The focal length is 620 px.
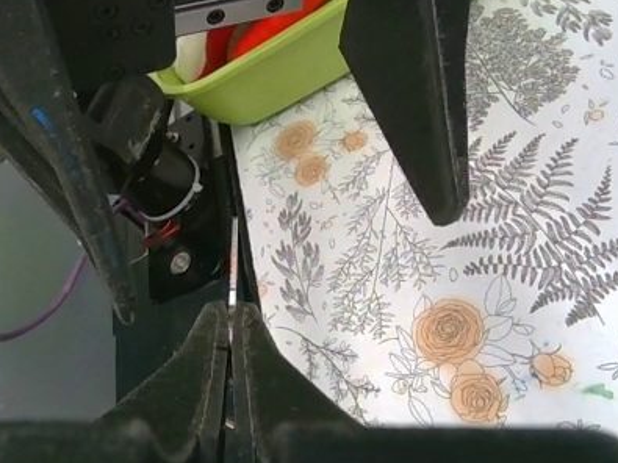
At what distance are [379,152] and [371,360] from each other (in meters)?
0.16

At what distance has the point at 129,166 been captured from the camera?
0.43m

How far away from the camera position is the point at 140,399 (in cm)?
8.4

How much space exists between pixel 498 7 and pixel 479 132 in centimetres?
11.7

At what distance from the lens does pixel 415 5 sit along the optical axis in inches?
6.19

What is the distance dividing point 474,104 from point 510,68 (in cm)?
3.5

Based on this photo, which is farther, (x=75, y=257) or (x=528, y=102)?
(x=75, y=257)

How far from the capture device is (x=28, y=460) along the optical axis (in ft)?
0.10

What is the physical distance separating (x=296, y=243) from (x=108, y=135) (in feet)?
0.50

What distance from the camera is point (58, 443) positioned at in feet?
0.11

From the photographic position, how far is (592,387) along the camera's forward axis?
0.31 m

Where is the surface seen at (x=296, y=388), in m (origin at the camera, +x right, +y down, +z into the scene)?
(-0.002, 0.024, 0.092)

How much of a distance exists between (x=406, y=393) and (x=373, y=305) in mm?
61

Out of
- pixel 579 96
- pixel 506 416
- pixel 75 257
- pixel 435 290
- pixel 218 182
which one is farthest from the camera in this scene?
pixel 75 257

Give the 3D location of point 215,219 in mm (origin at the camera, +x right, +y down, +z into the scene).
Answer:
(-77, -9, 495)

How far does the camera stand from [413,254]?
1.302 feet

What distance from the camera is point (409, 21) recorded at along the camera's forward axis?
6.38 inches

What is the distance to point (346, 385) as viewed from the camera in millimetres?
370

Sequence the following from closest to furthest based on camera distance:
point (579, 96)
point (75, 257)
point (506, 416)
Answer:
point (506, 416), point (579, 96), point (75, 257)

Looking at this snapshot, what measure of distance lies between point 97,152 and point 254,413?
1.225 feet

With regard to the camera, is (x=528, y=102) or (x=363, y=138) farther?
(x=363, y=138)

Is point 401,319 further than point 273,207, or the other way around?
point 273,207

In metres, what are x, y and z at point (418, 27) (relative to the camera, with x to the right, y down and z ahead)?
(0.027, -0.051, 0.159)
